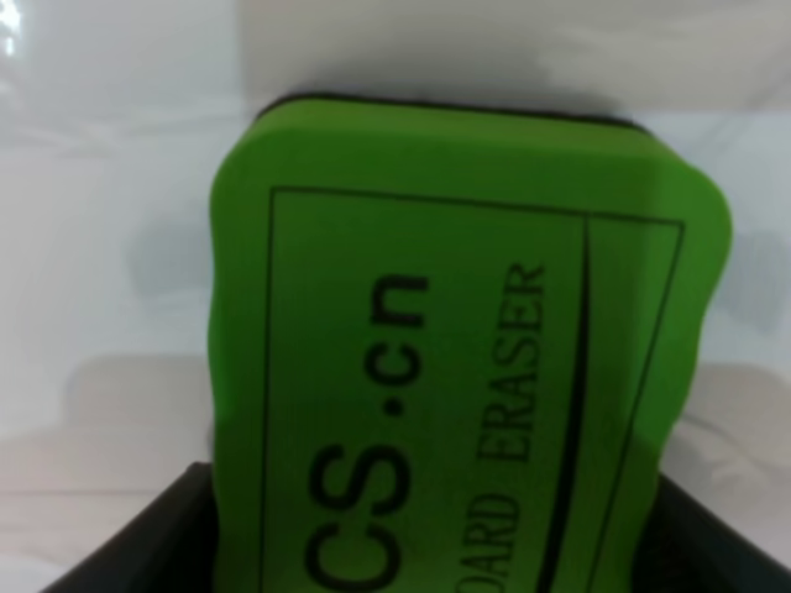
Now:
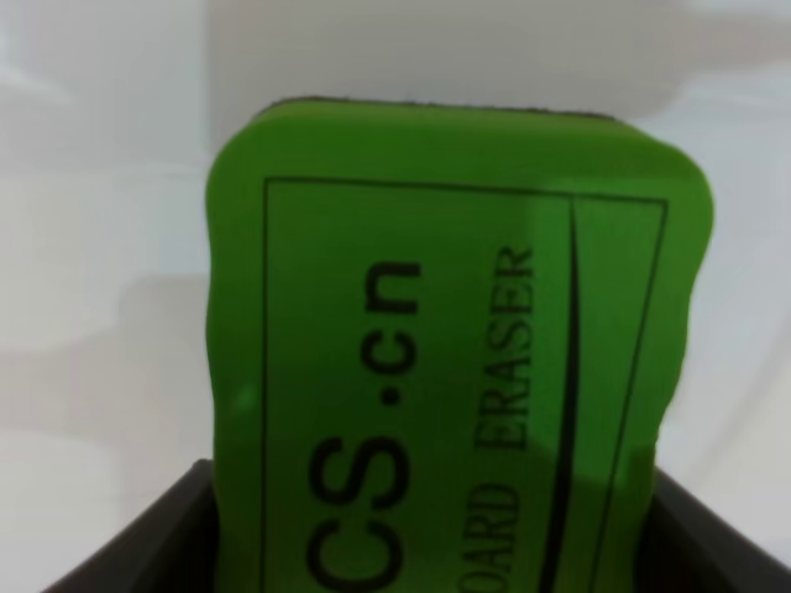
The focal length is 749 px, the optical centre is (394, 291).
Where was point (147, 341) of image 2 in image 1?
out of view
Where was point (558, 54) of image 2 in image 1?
out of view
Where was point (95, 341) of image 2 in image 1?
out of view
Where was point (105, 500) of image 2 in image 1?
out of view
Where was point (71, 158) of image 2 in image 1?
out of view
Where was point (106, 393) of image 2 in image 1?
out of view
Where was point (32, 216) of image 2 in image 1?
out of view
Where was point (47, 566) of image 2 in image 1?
out of view
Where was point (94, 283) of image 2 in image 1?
out of view
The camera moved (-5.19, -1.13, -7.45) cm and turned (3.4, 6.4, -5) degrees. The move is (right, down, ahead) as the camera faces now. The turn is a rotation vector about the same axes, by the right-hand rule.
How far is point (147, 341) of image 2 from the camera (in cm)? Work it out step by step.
Match in image 1: out of view, so can't triangulate
Depth ≈ 20.8 cm
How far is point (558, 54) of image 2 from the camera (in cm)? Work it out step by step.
Match in image 1: out of view, so can't triangulate
Depth ≈ 17.3 cm
